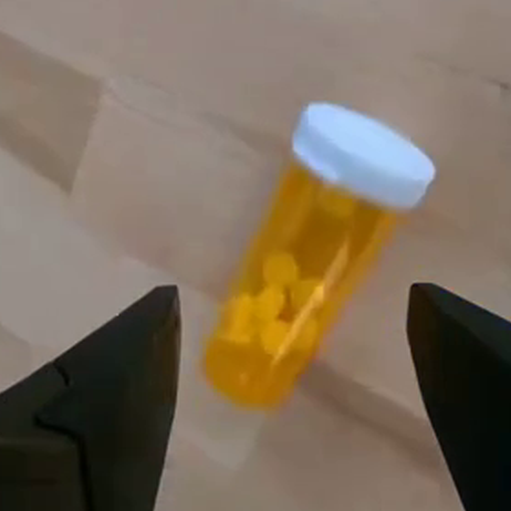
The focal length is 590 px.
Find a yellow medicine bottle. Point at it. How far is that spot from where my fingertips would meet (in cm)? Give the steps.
Where the fingertips would meet: at (304, 307), depth ≈ 10.9 cm
Yellow medicine bottle: at (358, 176), depth ≈ 11.0 cm
Forward = object depth − fingertip depth = 11.0 − 10.9 = 0.1 cm
Right of the fingertips ≈ 1.0 cm
Down from the fingertips ≈ -2.4 cm
Total distance = √(forward² + right² + down²) = √(0.1² + 1.0² + (-2.4)²) = 2.6 cm
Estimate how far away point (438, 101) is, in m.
0.11
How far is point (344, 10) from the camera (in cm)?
11.4
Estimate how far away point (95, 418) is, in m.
0.06
